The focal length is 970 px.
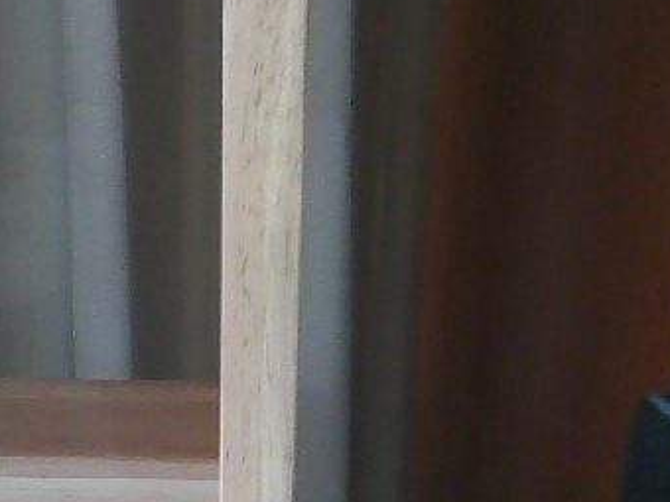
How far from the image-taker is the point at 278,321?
22.1 centimetres

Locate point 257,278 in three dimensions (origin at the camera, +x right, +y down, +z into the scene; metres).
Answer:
(-0.017, 0.006, 0.218)

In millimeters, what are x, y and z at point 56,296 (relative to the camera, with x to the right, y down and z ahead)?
(-179, 29, 622)

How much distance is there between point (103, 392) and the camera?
50.5 cm

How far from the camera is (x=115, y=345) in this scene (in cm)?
63.4

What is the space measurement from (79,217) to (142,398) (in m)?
0.169

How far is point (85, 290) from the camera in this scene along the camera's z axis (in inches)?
24.42

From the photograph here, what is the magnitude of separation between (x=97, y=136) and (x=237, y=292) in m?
0.399

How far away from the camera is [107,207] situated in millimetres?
604

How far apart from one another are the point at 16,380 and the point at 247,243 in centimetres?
36.1

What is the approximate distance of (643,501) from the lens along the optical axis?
0.116 m

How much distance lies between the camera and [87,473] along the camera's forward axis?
43.4 cm

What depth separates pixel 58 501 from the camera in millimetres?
422

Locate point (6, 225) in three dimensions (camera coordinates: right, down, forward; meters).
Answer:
(-0.206, -0.016, 0.606)

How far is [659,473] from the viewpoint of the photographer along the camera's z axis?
0.112 metres
